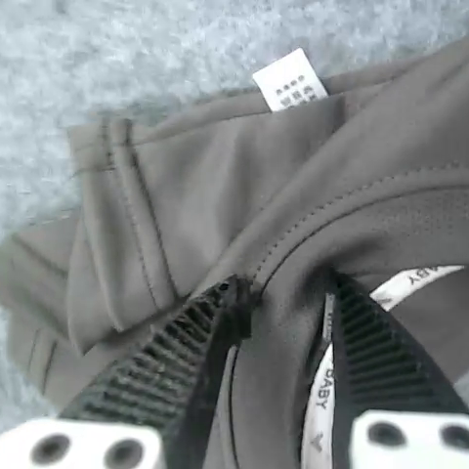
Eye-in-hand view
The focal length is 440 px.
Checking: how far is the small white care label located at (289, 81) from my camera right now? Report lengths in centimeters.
around 13.1 centimeters
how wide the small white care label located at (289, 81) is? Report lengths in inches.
around 0.6 inches
